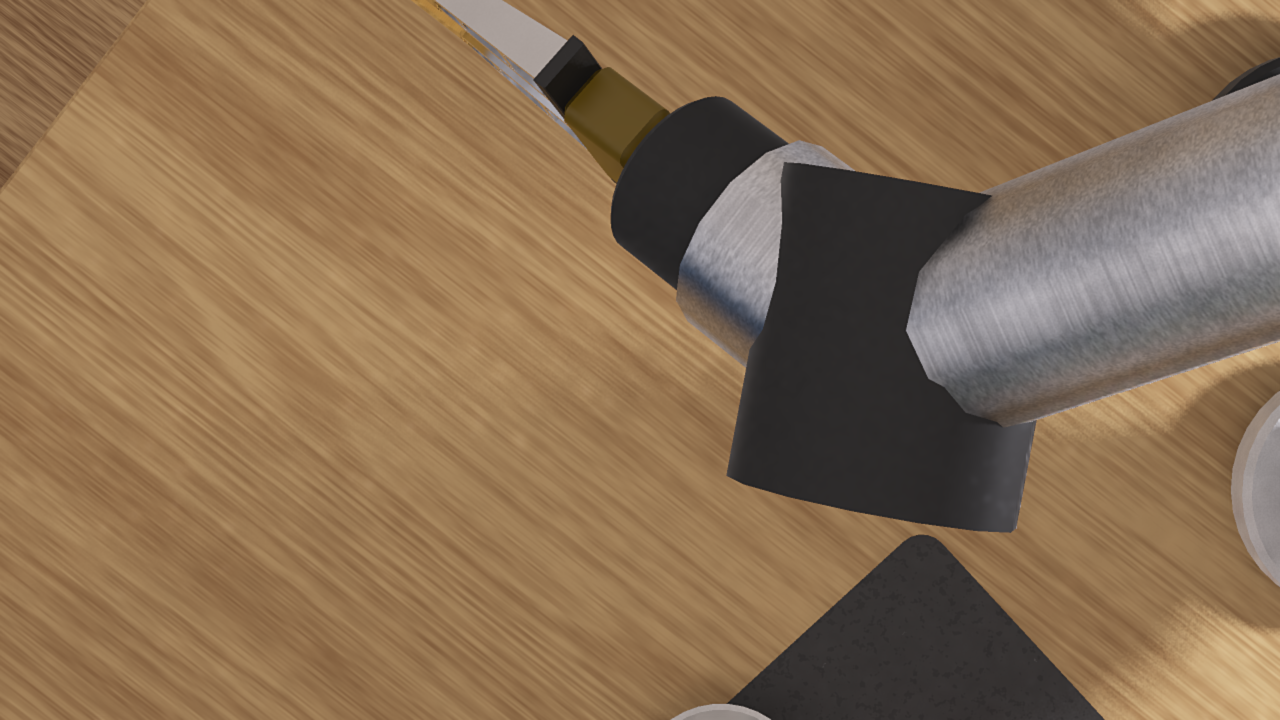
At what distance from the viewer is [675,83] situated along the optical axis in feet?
4.661

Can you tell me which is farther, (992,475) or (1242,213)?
(992,475)

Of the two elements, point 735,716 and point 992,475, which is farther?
point 735,716

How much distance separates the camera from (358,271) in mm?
1426

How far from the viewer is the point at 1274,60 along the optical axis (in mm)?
1388

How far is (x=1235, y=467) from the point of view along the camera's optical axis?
1419mm

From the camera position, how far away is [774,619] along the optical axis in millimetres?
1434

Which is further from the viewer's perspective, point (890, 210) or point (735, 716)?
point (735, 716)

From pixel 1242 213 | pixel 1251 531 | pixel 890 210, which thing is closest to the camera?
pixel 1242 213

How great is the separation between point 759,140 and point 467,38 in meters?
0.148

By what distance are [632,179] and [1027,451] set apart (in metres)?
0.165

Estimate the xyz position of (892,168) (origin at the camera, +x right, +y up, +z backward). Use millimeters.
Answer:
(128, 97, -1422)

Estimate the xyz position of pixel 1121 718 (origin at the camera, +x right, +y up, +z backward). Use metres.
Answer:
(0.247, -0.184, -1.435)

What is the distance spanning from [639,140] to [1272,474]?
0.539 m

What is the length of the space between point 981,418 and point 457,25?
0.911 ft

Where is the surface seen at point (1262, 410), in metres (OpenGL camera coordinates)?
(0.315, -0.026, -1.417)

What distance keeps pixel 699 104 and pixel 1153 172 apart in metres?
0.192

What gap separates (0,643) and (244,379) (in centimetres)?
18.5

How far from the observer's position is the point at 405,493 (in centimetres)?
143.1

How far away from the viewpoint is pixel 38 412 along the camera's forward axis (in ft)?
4.691

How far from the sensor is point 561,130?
4.665 feet

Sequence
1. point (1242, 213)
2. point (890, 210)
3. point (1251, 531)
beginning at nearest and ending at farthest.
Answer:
point (1242, 213)
point (890, 210)
point (1251, 531)

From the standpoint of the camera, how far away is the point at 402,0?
1.419 meters
